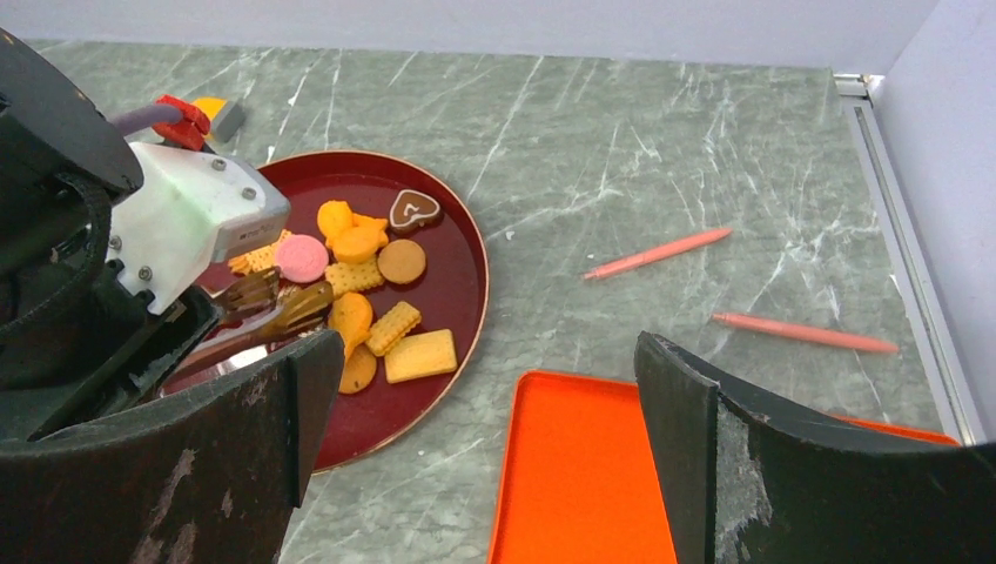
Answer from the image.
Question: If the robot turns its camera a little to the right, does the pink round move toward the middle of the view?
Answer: no

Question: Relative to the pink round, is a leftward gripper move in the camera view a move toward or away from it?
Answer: toward

